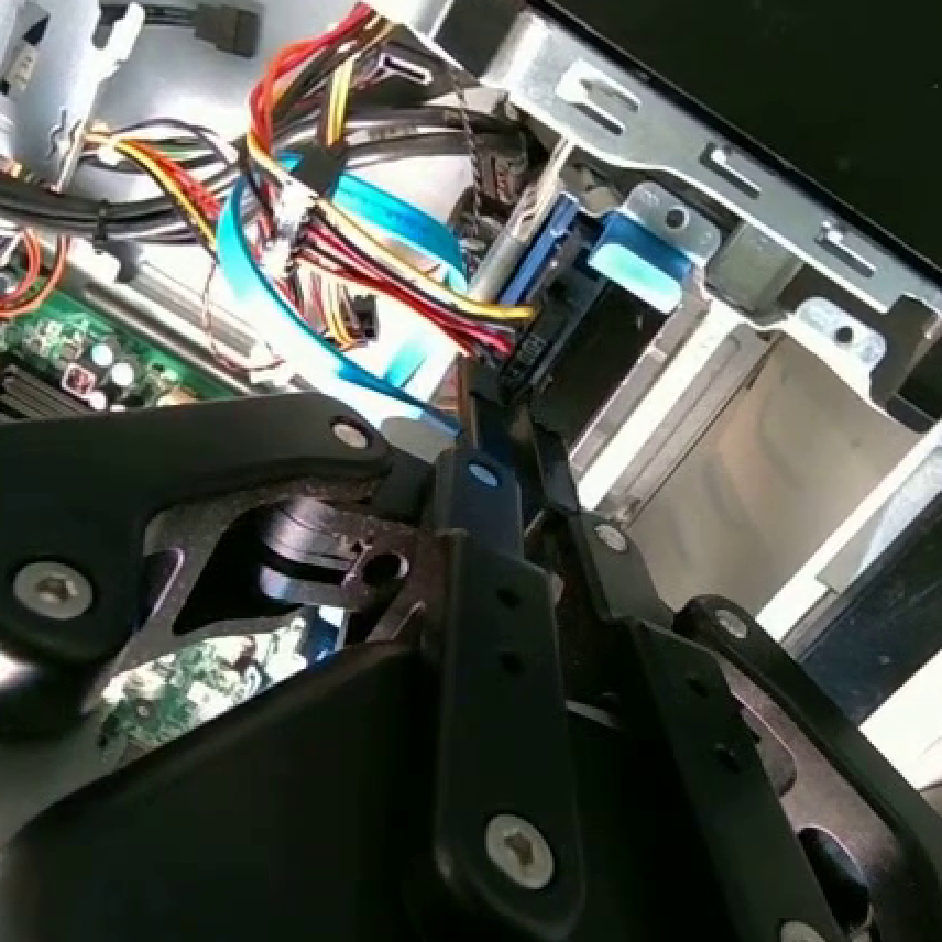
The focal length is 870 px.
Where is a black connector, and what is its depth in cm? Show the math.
Pixel: (221, 25)
Opposite edges: (194, 21), (258, 37)
Size in the image = √((258 − 194)² + (37 − 21)²) = 66 px
Actual size ≈ 2.1 cm
Depth = focal length × actual size / size in the image = 870 × 2.1 / 66 = 27.7 cm
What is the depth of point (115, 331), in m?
0.313
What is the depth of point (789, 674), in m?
0.115
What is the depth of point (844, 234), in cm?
13.3
